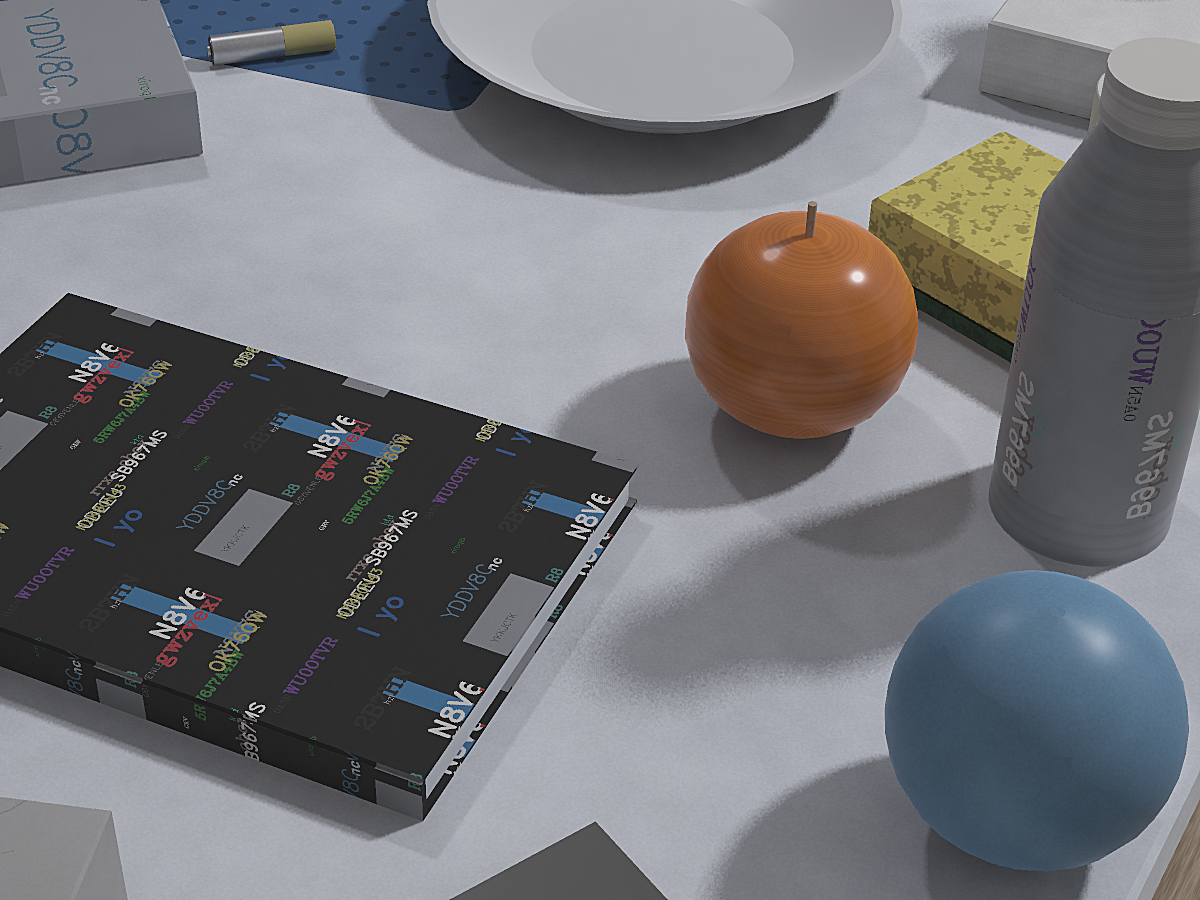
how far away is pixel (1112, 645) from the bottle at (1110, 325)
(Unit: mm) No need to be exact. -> 99
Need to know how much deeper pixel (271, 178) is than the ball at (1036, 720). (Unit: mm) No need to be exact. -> 260
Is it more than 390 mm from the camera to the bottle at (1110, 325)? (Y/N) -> Y.
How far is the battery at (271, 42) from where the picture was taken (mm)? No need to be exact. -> 768
